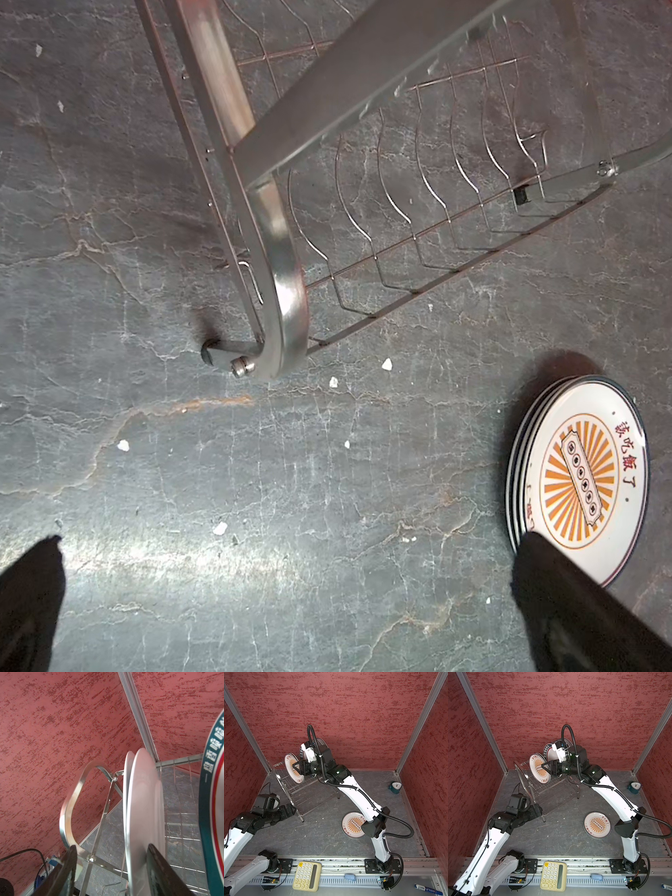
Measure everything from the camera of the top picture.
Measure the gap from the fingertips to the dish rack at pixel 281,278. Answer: 7.8 centimetres
